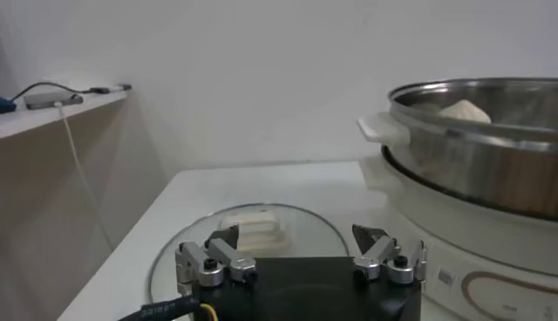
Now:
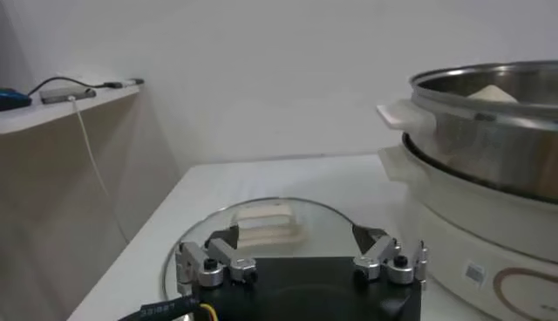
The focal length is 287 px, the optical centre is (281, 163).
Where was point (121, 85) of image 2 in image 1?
[108, 91]
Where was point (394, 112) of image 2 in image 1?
[373, 125]
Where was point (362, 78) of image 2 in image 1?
[346, 87]
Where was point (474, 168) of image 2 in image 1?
[444, 180]
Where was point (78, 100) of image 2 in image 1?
[64, 106]
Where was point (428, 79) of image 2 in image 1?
[405, 93]
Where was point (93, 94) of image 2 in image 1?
[80, 100]
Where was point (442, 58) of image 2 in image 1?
[422, 71]
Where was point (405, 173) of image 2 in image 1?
[383, 182]
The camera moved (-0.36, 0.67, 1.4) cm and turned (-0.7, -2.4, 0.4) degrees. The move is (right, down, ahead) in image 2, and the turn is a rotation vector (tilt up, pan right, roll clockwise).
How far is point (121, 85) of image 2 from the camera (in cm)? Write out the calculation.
In image 1: (108, 91)
Lens distortion: small
With the camera's turn undone = (108, 91) rotated by (0.7, 2.4, -0.4) degrees = (123, 90)
Shift in y = 90 - 85 = 5 px, too small to triangulate
Depth by eye: about 61.8 cm
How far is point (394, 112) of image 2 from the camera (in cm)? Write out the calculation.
In image 1: (373, 125)
Lens distortion: small
With the camera's turn undone = (373, 125) rotated by (0.7, 2.4, -0.4) degrees = (386, 120)
Shift in x = 386 - 394 = -8 px, too small to triangulate
Depth by eye: about 30.7 cm
